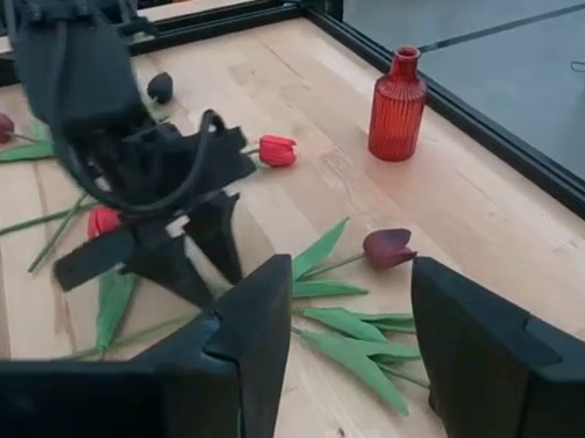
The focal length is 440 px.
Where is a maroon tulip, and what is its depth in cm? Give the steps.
Location: (389, 246)
Edges: (363, 255), (409, 241)
Size in the image = sqrt((409 - 363)^2 + (255 - 241)^2) = 48 px
True size: about 4.3 cm
Depth = focal length * true size / size in the image = 440 * 4.3 / 48 = 39.4 cm
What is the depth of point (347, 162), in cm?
52.9
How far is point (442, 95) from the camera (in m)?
0.609
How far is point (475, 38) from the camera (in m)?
2.710
